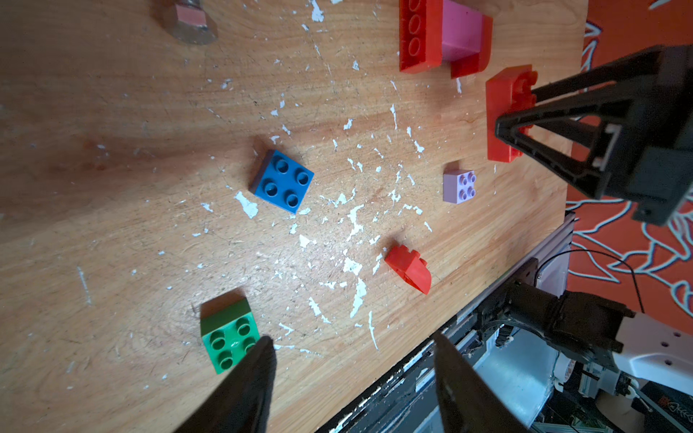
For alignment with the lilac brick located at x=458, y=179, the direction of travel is right.
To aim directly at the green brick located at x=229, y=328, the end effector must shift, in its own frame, down.
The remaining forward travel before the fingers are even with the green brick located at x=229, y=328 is 49mm.
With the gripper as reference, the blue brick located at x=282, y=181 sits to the left.
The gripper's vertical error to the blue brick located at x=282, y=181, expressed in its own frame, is 30mm up.
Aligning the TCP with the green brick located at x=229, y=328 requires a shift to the left.
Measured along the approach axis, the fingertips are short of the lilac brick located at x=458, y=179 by 197mm.
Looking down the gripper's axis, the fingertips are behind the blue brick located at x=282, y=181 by 93mm.
